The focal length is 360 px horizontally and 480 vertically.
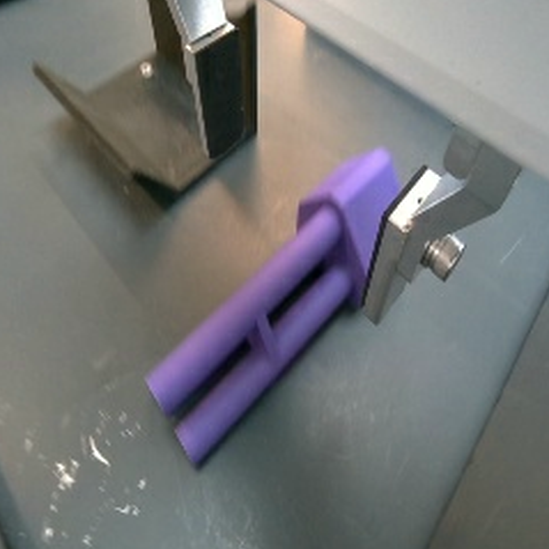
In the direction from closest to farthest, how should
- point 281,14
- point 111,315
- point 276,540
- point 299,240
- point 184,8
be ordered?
point 184,8, point 276,540, point 299,240, point 111,315, point 281,14

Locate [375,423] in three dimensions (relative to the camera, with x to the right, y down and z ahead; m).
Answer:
(0.051, 0.057, 0.180)

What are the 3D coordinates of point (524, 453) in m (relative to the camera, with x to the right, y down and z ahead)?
(0.108, 0.058, 0.152)

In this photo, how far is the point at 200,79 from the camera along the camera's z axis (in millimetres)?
126

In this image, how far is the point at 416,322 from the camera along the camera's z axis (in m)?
0.208

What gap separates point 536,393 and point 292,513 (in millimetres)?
123

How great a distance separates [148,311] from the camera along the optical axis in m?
0.206

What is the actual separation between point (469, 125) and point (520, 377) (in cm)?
15.3

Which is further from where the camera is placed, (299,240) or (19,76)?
(19,76)

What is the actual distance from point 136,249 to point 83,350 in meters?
0.056

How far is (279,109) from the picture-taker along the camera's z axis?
296mm

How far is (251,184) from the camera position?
0.836 ft

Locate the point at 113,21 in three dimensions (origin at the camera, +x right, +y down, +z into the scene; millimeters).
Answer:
(-158, -187, 351)

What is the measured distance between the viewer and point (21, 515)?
0.158 m

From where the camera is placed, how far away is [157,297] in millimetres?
211

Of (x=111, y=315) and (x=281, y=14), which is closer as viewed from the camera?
(x=111, y=315)

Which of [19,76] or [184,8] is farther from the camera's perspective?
[19,76]

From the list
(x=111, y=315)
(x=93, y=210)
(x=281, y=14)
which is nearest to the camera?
(x=111, y=315)

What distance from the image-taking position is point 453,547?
5.64 inches

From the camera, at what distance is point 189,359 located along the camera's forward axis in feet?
0.497

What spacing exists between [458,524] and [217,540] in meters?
0.103

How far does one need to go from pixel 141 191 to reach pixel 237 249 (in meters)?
0.079

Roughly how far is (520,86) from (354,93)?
0.267 metres
